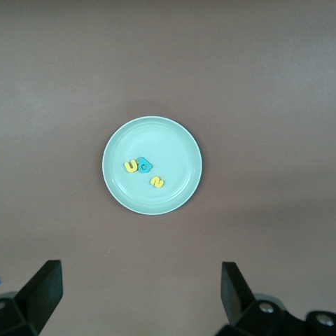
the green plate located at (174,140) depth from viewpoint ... 0.547 meters
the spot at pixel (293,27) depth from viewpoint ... 0.529 meters
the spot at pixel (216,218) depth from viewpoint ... 0.582 meters
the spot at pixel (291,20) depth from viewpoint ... 0.527 meters
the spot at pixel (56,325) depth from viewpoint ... 0.617 meters
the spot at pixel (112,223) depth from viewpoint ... 0.581 meters
